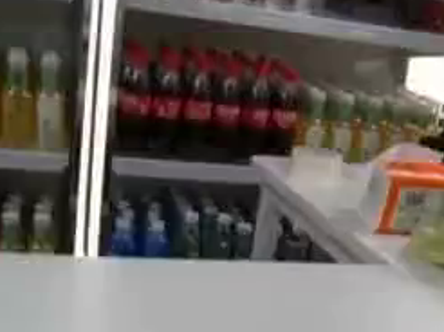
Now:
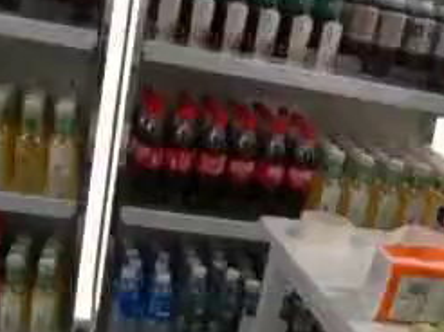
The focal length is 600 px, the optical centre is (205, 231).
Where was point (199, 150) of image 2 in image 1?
[185, 97]
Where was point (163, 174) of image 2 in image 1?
[152, 122]
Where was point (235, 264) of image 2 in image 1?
[226, 208]
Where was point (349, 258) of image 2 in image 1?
[342, 187]
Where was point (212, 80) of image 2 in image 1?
[193, 27]
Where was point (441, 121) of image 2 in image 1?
[413, 61]
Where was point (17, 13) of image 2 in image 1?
out of view
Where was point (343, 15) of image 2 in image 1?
out of view
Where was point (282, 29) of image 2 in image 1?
out of view
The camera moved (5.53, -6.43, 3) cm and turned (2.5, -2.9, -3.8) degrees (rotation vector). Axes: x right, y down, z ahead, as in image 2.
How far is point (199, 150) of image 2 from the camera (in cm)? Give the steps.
In image 1: (185, 97)
Lens distortion: small
Without the rotation = (185, 97) rotated by (-2.5, 2.9, 3.8) degrees = (223, 124)
Shift in y = 124 − 150 = -26 px
Pixels from centre = 124 − 231 = -107 px
Depth = (focal length × move down − pixels from centre × move ahead) ÷ shift = (600 × (-6.43) − (-107) × 3) ÷ (-26) = (-3858 − (-321)) ÷ (-26) = -3537 ÷ (-26) = 136.0 cm
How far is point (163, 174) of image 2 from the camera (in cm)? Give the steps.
In image 1: (152, 122)
Lens distortion: small
Without the rotation = (152, 122) rotated by (-2.5, 2.9, 3.8) degrees = (189, 147)
Shift in y = 147 − 174 = -27 px
Pixels from centre = 147 − 231 = -84 px
Depth = (focal length × move down − pixels from centre × move ahead) ÷ shift = (600 × (-6.43) − (-84) × 3) ÷ (-27) = (-3858 − (-252)) ÷ (-27) = -3606 ÷ (-27) = 133.6 cm
